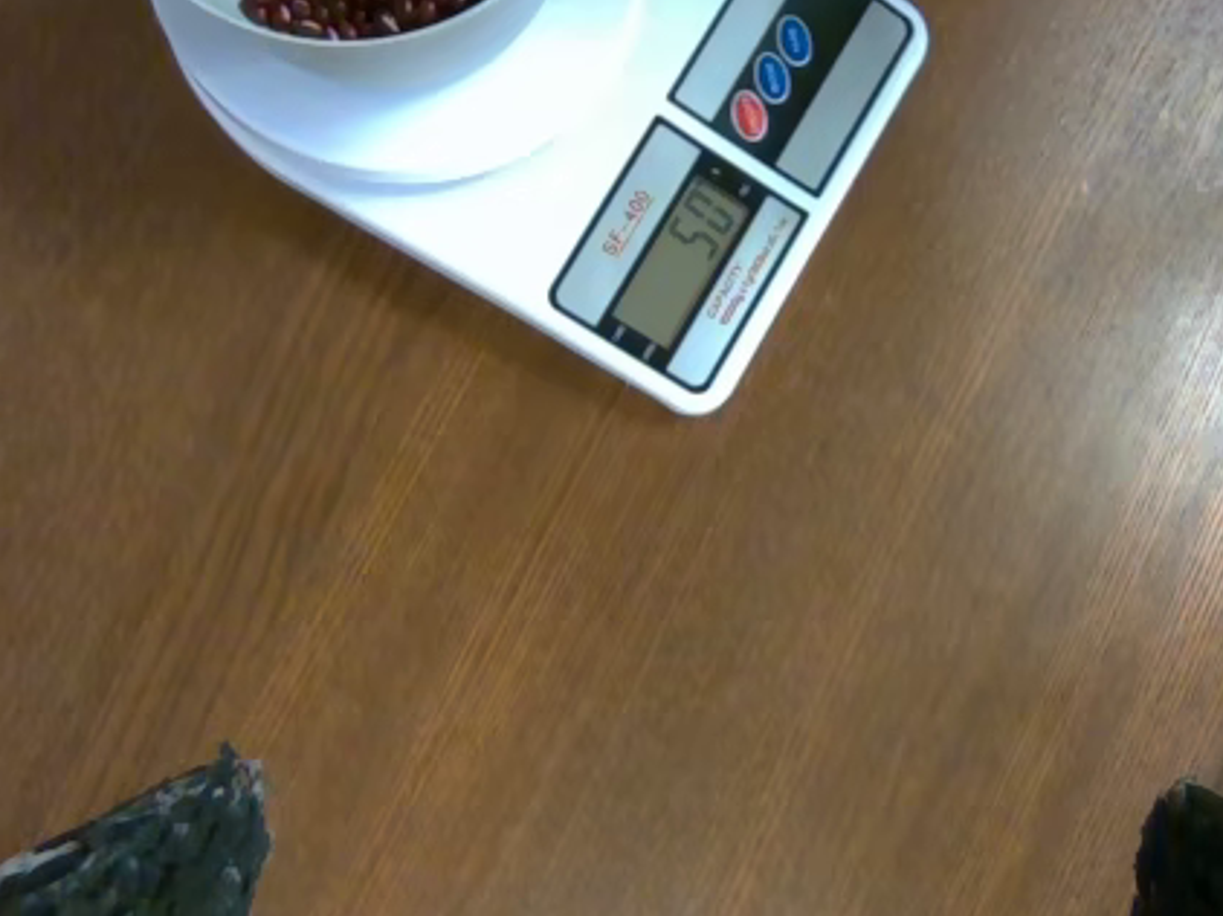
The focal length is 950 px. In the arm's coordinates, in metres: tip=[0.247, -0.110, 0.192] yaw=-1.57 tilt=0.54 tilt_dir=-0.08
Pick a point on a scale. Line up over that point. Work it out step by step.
Scale: at (610, 178)
Spot straight below the gripper: (682, 656)
Error right in the image ≈ -0.024 m
Error up in the image ≈ 0.144 m
Image right, in the arm's axes = (cos(yaw), sin(yaw)) = (cos(-1.57), sin(-1.57)) = (0.001, -1.000)
Image up, in the arm's axes = (-sin(yaw), cos(yaw)) = (1.000, 0.001)
Move = error right · image right + error up · image up = -0.024 · (0.001, -1.000) + 0.144 · (1.000, 0.001) = (0.144, 0.024) m
New position = tip + move = (0.247, -0.110) + (0.144, 0.024) = (0.391, -0.086) m
Distance to move = √(0.144² + 0.024²) = 0.146 m
Lined up already (within 0.02 m)? 0.146 ≥ 0.02, so no
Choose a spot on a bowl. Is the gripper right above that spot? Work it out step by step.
Bowl: at (430, 56)
Spot straight below the gripper: (682, 656)
Error right in the image ≈ -0.066 m
Error up in the image ≈ 0.154 m
Image right, in the arm's axes = (cos(yaw), sin(yaw)) = (cos(-1.57), sin(-1.57)) = (0.001, -1.000)
Image up, in the arm's axes = (-sin(yaw), cos(yaw)) = (1.000, 0.001)
Move = error right · image right + error up · image up = -0.066 · (0.001, -1.000) + 0.154 · (1.000, 0.001) = (0.154, 0.066) m
New position = tip + move = (0.247, -0.110) + (0.154, 0.066) = (0.401, -0.044) m
Distance to move = √(0.154² + 0.066²) = 0.168 m
Lined up (within 0.02 m)? 0.168 ≥ 0.02, so no
